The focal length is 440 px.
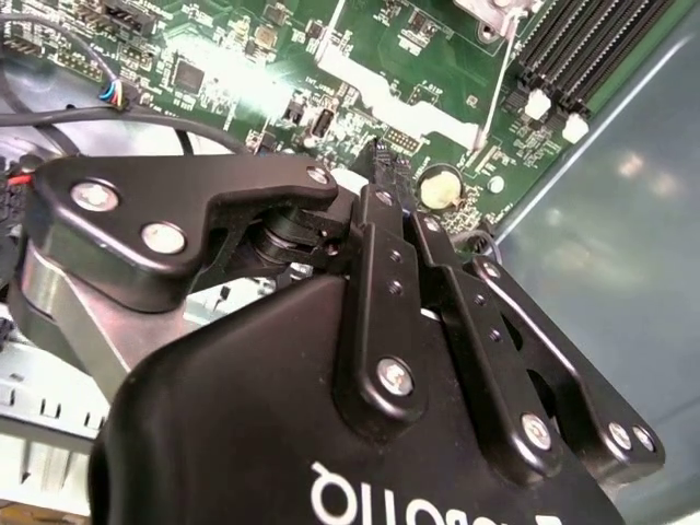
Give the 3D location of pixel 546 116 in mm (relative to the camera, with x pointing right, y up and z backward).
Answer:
(81, 59, -175)

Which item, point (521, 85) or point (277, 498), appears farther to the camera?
point (521, 85)

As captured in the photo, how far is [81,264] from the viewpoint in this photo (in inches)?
2.74

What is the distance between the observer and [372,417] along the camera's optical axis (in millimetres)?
64

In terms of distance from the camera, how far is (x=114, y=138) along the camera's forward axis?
21.3 centimetres

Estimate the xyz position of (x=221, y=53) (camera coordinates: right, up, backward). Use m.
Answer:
(-0.051, 0.085, -0.176)

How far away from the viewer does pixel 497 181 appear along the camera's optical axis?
0.684 ft

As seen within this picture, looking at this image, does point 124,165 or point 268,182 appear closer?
point 124,165

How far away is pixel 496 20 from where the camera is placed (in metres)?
0.16

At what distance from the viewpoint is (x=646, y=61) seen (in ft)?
0.57

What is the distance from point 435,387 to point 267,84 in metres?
0.15

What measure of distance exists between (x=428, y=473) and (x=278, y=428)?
0.02m

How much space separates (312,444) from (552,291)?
7.82 inches

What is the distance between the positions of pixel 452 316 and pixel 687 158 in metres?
0.12

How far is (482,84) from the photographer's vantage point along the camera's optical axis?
0.18 m

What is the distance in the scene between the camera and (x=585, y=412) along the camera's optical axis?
0.10 meters

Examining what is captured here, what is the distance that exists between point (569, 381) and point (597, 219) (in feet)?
0.38

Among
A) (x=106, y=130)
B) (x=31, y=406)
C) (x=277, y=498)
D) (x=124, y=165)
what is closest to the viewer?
(x=277, y=498)

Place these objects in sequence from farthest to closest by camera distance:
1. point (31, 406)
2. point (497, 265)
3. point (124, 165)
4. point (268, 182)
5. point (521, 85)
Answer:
point (31, 406), point (521, 85), point (497, 265), point (268, 182), point (124, 165)

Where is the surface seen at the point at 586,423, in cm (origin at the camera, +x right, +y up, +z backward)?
(5.2, -3.5, -9.3)

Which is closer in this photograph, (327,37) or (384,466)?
(384,466)

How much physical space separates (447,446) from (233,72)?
168 mm

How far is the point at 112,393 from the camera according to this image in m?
0.07
